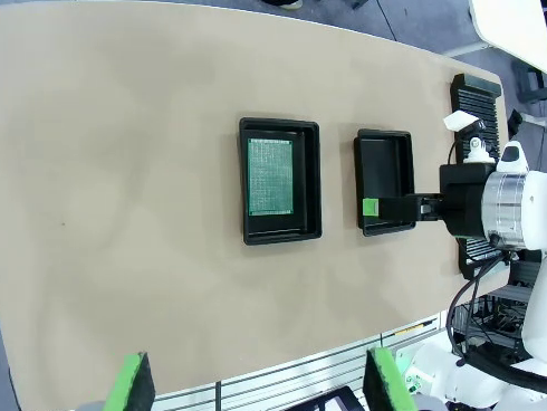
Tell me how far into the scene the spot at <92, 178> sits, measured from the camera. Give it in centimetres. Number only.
50.5

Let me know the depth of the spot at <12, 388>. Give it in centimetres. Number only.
113.4

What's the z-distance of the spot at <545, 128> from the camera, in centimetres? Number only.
285.1

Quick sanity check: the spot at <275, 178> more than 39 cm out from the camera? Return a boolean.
true

